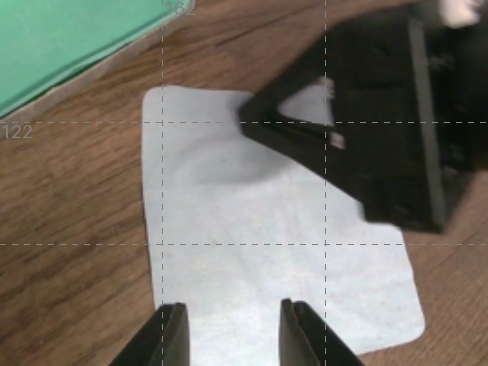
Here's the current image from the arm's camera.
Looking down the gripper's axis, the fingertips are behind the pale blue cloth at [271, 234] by 10.1 centimetres.
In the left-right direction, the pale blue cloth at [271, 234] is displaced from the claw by 1.8 centimetres to the right.
